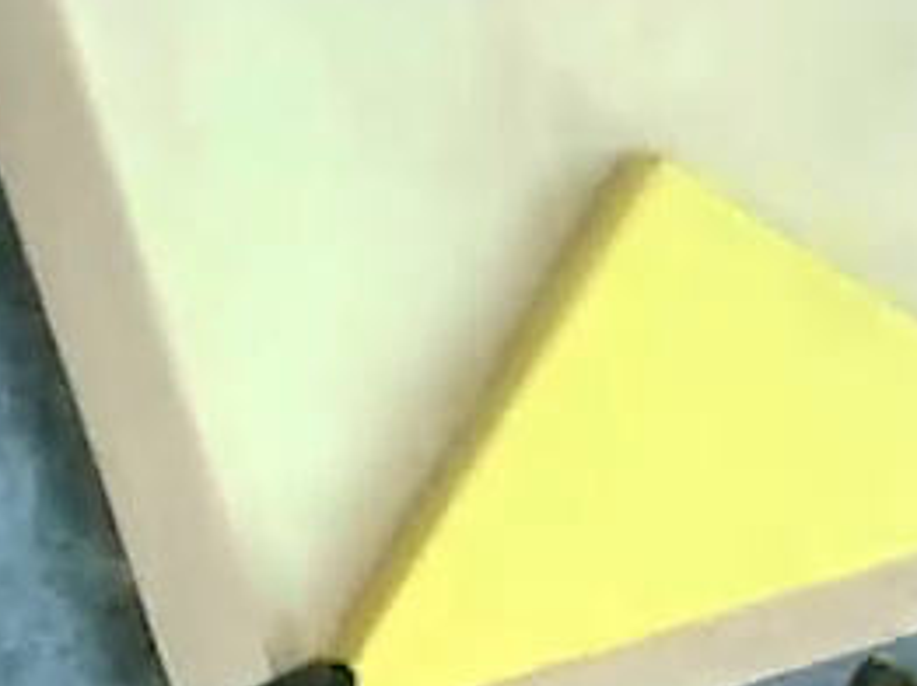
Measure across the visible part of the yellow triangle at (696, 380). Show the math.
Real size: about 4.8 cm
Edges: (631, 167), (762, 595)
Size in pixels = sqrt((762 - 631)^2 + (595 - 167)^2) = 448 px
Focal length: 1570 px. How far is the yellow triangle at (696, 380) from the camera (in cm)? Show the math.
Distance = focal length * real size / size in pixels = 1570 * 4.8 / 448 = 16.8 cm
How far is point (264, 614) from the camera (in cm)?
16.6
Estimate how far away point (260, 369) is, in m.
0.161
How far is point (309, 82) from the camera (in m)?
0.154
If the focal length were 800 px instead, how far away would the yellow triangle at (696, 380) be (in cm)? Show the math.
Distance = focal length * real size / size in pixels = 800 * 4.8 / 448 = 8.6 cm
